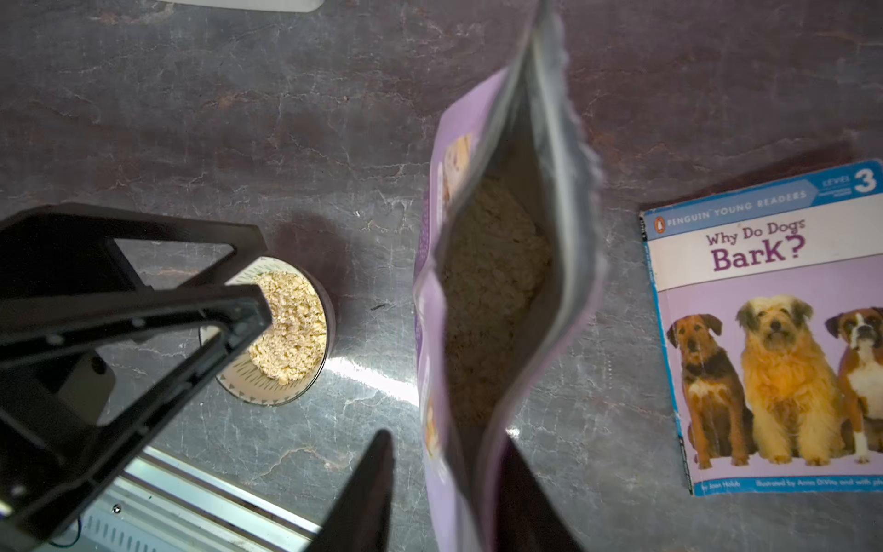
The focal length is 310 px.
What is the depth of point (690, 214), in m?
0.25
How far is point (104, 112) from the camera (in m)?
0.34
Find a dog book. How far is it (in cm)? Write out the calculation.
Location: (765, 259)
Opposite edges: (761, 184), (769, 491)
Apparent size = √((769 - 761)² + (491 - 184)²) = 307 px
Physical size ≈ 23.0 cm
Depth = focal length × physical size / apparent size = 310 × 23.0 / 307 = 23.2 cm
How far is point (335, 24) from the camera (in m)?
0.30
